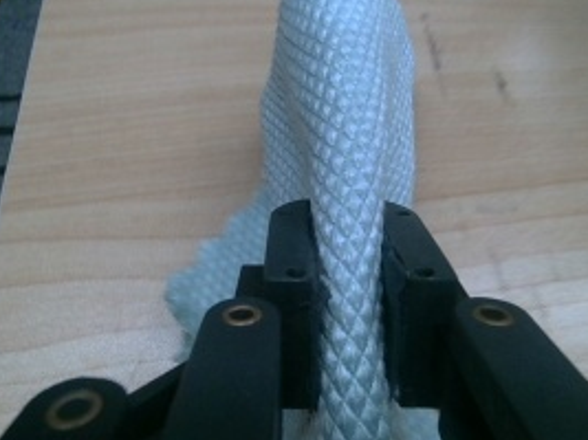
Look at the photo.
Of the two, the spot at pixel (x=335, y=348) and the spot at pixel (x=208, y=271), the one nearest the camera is the spot at pixel (x=335, y=348).
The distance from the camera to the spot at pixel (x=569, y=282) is thirteen centimetres.
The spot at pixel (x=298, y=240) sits nine centimetres from the camera.
